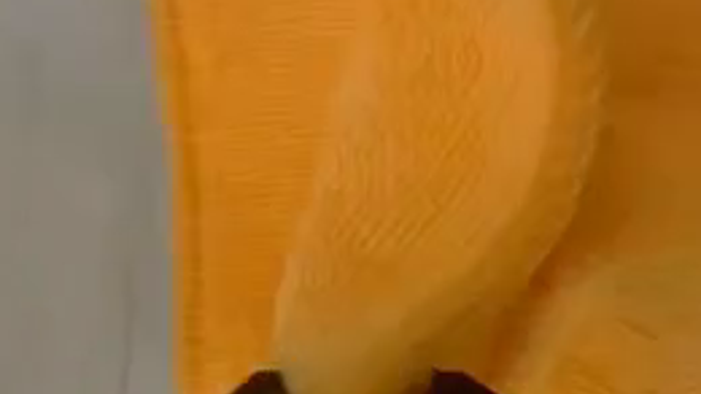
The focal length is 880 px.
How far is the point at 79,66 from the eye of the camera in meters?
0.17

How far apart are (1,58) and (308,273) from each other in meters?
0.10

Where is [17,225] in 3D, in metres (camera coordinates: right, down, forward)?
(-0.069, 0.006, 0.176)

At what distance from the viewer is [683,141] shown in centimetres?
12.2

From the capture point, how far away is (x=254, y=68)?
0.449 feet

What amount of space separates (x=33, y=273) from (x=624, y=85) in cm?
11.9

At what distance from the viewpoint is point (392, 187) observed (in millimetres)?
118

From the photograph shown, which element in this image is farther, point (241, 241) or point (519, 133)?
point (241, 241)

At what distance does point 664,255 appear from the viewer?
4.80 inches

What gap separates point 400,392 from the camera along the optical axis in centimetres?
10.5

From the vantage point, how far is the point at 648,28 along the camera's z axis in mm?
123

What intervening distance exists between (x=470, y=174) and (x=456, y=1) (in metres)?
0.02

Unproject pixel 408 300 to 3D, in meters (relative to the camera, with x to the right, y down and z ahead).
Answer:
(0.007, 0.013, 0.112)

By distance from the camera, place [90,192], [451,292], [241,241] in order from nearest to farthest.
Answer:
1. [451,292]
2. [241,241]
3. [90,192]

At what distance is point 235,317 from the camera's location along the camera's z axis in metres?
0.14

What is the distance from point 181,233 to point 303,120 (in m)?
0.03

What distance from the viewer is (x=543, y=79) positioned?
0.12 m

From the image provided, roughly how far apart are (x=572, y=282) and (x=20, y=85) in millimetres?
114

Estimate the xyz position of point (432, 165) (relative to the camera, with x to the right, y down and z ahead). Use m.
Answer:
(0.011, -0.004, 0.118)

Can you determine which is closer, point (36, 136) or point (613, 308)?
point (613, 308)

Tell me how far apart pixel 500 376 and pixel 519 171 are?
0.093 feet

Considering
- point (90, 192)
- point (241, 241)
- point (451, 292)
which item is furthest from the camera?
point (90, 192)

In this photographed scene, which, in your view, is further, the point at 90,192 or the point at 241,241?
the point at 90,192
